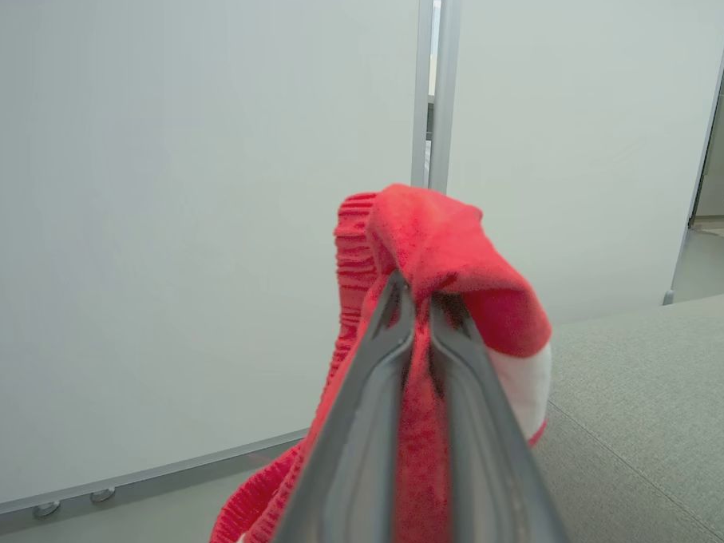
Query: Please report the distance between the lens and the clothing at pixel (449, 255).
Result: 8.0cm
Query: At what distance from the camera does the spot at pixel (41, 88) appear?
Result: 53.3cm
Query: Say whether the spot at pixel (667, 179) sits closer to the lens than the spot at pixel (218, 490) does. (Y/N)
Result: N
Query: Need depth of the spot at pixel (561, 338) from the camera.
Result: 61.7cm
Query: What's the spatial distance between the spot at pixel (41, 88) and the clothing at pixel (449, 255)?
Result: 67.2cm
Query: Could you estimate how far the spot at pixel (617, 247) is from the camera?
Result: 103.6cm
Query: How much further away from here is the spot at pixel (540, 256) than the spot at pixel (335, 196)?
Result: 22.8cm
